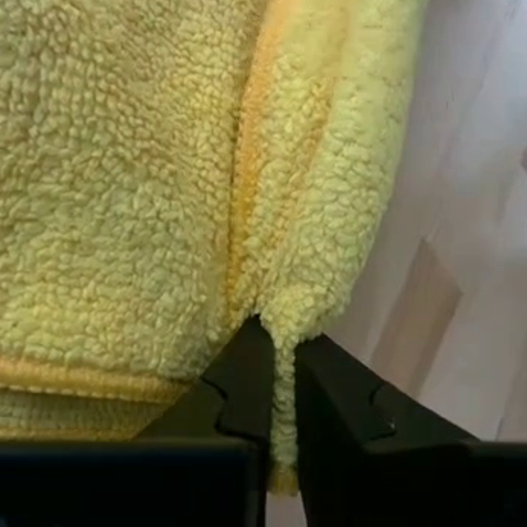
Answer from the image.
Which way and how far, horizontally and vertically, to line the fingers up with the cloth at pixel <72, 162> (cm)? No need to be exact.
4 cm left, 4 cm up
